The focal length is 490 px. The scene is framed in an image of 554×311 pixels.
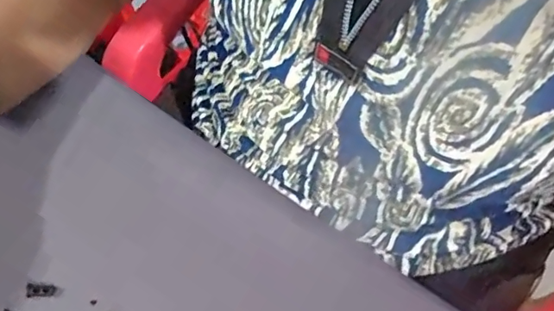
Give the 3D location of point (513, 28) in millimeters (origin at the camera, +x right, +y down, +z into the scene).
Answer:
(90, -48, 198)

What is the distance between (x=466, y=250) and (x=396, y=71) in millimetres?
167

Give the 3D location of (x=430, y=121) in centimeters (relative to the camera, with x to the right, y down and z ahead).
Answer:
(7.2, -1.6, 24.1)

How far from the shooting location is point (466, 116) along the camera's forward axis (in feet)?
0.754

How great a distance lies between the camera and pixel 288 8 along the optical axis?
255 mm

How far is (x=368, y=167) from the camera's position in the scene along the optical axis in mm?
285

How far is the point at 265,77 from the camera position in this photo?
0.311 m

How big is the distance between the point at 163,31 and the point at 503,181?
30.5cm

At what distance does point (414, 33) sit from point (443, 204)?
0.378 ft

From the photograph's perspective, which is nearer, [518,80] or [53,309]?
[518,80]

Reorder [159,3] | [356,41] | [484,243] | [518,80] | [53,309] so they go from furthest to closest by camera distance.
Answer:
[159,3], [484,243], [53,309], [356,41], [518,80]

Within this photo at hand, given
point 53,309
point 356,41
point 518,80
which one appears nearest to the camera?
point 518,80

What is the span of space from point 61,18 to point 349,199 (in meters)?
0.231

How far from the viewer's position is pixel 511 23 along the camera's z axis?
0.645 feet

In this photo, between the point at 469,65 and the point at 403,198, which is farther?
the point at 403,198

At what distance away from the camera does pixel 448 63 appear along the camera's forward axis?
21.8cm

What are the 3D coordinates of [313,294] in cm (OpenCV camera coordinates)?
(2.3, 8.9, 31.4)

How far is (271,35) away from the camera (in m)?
0.276

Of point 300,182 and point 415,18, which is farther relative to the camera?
point 300,182

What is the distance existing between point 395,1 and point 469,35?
3.3cm

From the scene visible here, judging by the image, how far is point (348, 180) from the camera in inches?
12.00

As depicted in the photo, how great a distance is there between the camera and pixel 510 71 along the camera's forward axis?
0.209 m

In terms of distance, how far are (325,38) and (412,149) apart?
0.072 metres
